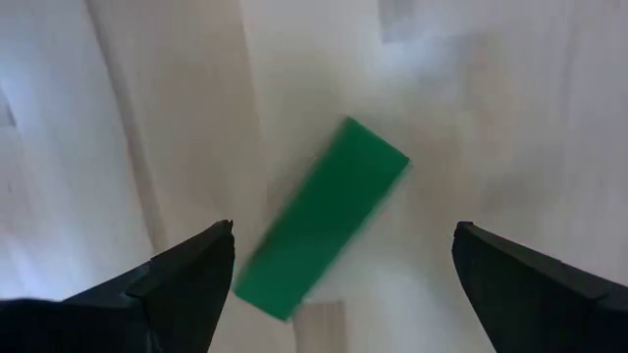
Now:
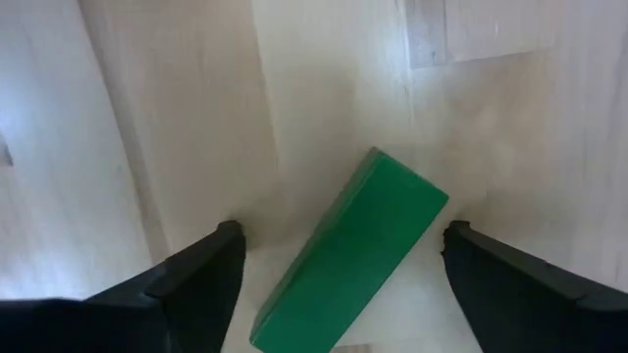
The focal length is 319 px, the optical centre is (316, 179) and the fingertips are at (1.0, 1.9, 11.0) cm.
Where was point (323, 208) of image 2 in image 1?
[297, 175]
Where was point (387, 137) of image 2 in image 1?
[359, 107]
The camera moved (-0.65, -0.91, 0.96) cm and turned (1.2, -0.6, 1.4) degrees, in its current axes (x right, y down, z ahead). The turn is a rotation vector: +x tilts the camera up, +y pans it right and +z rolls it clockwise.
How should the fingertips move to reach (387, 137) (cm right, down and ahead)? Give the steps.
Same point in image 1: (359, 107)
Lens distortion: small
With the camera's turn undone = (359, 107) rotated by (-1.2, 0.6, -1.4) degrees = (361, 113)
Shift in x = 361 - 387 = -26 px
Pixels from centre = 361 - 316 = 45 px
Depth = (focal length * move right - pixels from centre * move ahead) / shift = (319 * (-0.65) - 45 * 0.96) / (-26) = (-207.35 - 43.2) / (-26) = -250.55 / (-26) = 9.6 cm
Right of the camera = (x - centre x) * depth / focal length = (387 - 316) * 9.6 / 319 = 2.1 cm
Down from the camera = (y - centre y) * depth / focal length = (137 - 179) * 9.6 / 319 = -1.3 cm
From the fingertips = (right, down, depth) - fingertips = (2.1, -1.3, 9.6) - (1.0, 1.9, 11.0) = (1.1, -3.2, -1.4) cm
If I closed now, would that point be between the fingertips? no
